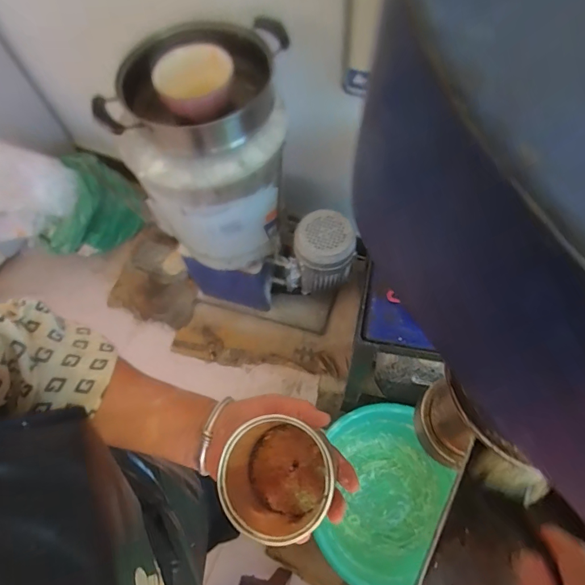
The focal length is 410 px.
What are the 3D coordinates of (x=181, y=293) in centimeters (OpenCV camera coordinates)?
(-42.6, 0.3, 157.7)

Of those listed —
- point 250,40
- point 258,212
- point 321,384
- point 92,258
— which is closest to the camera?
point 250,40

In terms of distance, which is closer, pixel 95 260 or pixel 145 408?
pixel 145 408

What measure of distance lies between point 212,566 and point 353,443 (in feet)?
1.668

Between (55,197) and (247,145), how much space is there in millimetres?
1059

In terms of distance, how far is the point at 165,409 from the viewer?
1.211ft

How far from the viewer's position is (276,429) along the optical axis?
371 millimetres

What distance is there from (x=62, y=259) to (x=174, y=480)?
137.0 centimetres

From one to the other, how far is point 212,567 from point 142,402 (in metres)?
0.991

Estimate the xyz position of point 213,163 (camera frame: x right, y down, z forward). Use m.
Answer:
(-0.156, -0.256, 0.815)

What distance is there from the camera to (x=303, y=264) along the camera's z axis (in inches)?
47.18

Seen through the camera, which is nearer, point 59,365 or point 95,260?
point 59,365

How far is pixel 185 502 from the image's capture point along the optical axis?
0.600 meters

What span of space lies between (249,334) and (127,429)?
1.095m

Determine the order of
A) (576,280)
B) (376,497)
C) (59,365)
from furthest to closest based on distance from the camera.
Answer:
(376,497), (59,365), (576,280)

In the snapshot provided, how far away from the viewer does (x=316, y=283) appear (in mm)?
1279

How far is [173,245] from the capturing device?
1.523 metres

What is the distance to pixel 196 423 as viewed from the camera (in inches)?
14.69

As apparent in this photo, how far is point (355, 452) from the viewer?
4.121ft

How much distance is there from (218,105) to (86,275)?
3.676 ft

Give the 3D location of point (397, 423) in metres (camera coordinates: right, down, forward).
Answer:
(0.317, 0.394, 1.238)

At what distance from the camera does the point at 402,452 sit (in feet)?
4.063

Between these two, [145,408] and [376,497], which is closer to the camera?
[145,408]
